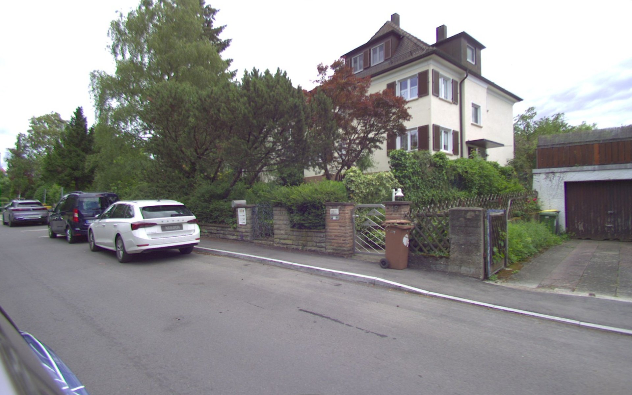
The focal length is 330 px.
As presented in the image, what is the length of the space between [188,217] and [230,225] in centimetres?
271

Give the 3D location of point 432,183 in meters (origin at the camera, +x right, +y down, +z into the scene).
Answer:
(4.17, -0.44, 11.28)

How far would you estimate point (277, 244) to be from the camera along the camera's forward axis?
919cm

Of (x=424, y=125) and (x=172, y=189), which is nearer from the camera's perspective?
(x=172, y=189)

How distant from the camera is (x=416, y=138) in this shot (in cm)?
1788

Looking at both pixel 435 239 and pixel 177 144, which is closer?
pixel 435 239

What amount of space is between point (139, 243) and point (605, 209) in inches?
561

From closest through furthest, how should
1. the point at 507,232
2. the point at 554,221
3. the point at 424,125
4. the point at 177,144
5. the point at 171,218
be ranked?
the point at 507,232
the point at 171,218
the point at 554,221
the point at 177,144
the point at 424,125

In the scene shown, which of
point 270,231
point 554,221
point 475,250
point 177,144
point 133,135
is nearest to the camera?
point 475,250

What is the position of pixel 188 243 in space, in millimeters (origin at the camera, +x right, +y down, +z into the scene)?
(-2988, 1111, 7988)

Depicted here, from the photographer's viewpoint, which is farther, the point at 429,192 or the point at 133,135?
the point at 133,135

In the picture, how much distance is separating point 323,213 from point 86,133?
967 inches

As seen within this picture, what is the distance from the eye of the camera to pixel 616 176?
10690mm

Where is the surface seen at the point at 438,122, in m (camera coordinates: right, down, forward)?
(6.65, -3.74, 17.15)

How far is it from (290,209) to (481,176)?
28.8 ft

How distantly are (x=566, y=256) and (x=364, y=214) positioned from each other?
515cm

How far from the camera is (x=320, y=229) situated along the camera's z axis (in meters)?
8.24

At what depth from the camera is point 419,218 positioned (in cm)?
657

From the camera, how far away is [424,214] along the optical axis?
21.5 feet

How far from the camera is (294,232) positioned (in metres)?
8.82

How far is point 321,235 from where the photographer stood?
821 centimetres

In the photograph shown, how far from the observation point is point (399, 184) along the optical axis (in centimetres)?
997

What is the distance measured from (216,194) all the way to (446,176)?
8.10 metres
